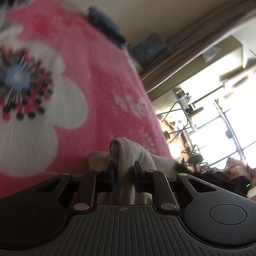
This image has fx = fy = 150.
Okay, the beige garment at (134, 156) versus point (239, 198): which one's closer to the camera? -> point (239, 198)
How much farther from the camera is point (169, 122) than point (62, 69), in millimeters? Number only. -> 2479
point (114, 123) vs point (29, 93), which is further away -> point (114, 123)
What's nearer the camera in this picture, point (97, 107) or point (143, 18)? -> point (97, 107)
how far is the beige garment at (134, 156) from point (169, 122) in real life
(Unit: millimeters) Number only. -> 2712
